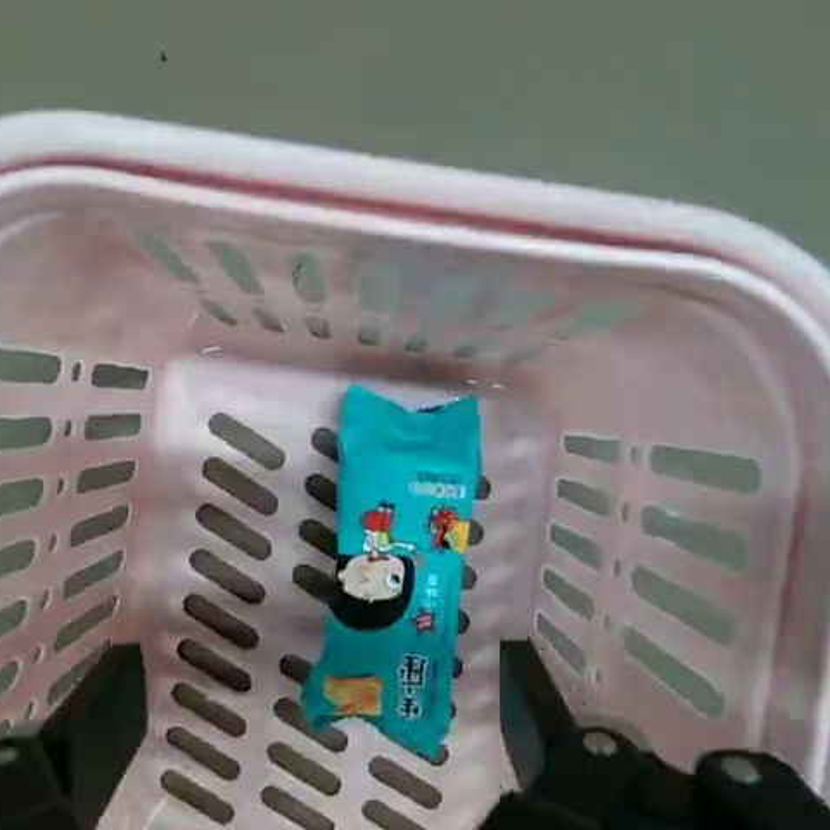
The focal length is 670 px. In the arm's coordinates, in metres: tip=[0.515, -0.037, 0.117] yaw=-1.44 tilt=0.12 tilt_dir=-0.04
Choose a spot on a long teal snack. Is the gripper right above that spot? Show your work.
Long teal snack: pixel (400, 571)
Spot straight below the gripper: (335, 575)
Error right in the picture ≈ 0.021 m
Error up in the picture ≈ 0.001 m
Picture right, in the arm's axes = (cos(yaw), sin(yaw)) = (cos(-1.44), sin(-1.44)) = (0.130, -0.991)
Picture up, in the arm's axes = (-sin(yaw), cos(yaw)) = (0.991, 0.130)
Move = error right * picture right + error up * picture up = 0.021 * (0.130, -0.991) + 0.001 * (0.991, 0.130) = (0.004, -0.021) m
Goal = tip + move = (0.515, -0.037) + (0.004, -0.021) = (0.519, -0.058) m
Length of the move = sqrt(0.004^2 + (-0.021)^2) = 0.021 m
Lined up (within 0.02 m)? 0.021 >= 0.02, so no
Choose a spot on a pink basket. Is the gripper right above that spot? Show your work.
Pink basket: pixel (801, 294)
Spot straight below the gripper: (335, 575)
Error right in the picture ≈ 0.083 m
Error up in the picture ≈ 0.075 m
Picture right, in the arm's axes = (cos(yaw), sin(yaw)) = (cos(-1.44), sin(-1.44)) = (0.130, -0.991)
Picture up, in the arm's axes = (-sin(yaw), cos(yaw)) = (0.991, 0.130)
Move = error right * picture right + error up * picture up = 0.083 * (0.130, -0.991) + 0.075 * (0.991, 0.130) = (0.085, -0.073) m
Goal = tip + move = (0.515, -0.037) + (0.085, -0.073) = (0.600, -0.110) m
Length of the move = sqrt(0.085^2 + (-0.073)^2) = 0.112 m
Lined up (within 0.02 m)? 0.112 >= 0.02, so no
